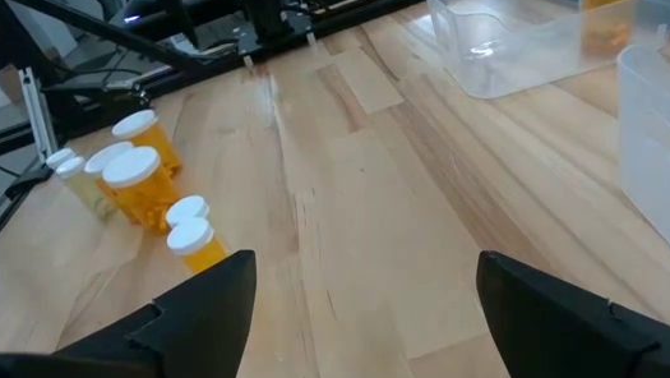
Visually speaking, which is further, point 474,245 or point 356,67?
point 356,67

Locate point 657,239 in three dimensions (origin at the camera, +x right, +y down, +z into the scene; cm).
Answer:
(17.3, 2.7, 22.0)

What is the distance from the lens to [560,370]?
0.07 metres

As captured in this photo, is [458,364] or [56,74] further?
[56,74]

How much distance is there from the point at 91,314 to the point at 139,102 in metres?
0.42

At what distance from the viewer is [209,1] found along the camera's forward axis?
763mm

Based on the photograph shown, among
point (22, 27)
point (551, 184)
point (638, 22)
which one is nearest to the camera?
point (551, 184)

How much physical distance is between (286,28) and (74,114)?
13.98 inches

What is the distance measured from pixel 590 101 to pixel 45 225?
0.54 metres

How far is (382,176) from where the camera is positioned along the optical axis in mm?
336

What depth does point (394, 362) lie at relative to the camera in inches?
8.21

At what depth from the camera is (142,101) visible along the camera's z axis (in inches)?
25.12

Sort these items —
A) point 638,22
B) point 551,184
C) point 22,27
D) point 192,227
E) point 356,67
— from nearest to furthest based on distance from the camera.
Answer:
point 192,227, point 551,184, point 638,22, point 356,67, point 22,27

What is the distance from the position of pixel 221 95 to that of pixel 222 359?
1.858 ft

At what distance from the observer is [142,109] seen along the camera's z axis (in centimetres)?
64.2

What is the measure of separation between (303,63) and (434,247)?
42.3 cm

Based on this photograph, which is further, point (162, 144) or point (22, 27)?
point (22, 27)

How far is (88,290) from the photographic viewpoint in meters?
0.33

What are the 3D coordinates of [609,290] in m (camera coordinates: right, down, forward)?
(0.137, 0.051, 0.206)

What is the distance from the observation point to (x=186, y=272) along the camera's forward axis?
0.31 meters

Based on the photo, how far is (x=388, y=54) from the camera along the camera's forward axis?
1.775ft

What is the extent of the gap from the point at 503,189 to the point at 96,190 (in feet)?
1.21

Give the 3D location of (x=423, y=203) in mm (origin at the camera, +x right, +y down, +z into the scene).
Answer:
(63, 11, 297)
